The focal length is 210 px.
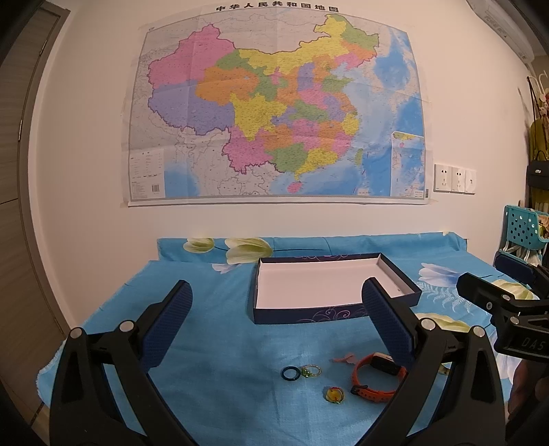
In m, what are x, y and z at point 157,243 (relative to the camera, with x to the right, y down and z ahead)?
(-0.348, 0.065, 0.546)

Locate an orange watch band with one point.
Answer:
(376,379)

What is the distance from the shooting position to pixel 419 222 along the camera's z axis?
55.5cm

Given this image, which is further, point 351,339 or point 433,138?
point 433,138

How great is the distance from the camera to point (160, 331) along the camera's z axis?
6.9 cm

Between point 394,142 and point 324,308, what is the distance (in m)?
0.486

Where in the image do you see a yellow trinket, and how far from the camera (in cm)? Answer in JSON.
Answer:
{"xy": [334, 394], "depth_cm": 16.4}

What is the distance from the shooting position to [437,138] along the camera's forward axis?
491mm

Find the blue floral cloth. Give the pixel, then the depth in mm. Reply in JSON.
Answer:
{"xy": [220, 384], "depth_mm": 182}

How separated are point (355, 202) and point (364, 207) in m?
0.030

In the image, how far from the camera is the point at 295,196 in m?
0.537

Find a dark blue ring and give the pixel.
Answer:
(289, 373)

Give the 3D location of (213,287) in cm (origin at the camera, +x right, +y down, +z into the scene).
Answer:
(-12.4, 13.1, 39.0)

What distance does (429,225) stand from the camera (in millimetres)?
558

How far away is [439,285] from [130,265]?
2.913 feet

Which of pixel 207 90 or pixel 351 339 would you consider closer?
pixel 351 339

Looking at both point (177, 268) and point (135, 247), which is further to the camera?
point (135, 247)

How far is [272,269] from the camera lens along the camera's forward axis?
461mm

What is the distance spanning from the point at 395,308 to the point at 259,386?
0.201 meters

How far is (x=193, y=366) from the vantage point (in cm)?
20.3

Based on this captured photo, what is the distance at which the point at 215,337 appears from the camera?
0.858 feet

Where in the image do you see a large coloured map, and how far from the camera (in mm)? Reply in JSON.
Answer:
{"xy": [275, 106], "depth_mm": 478}

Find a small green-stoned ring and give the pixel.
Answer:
(311,371)
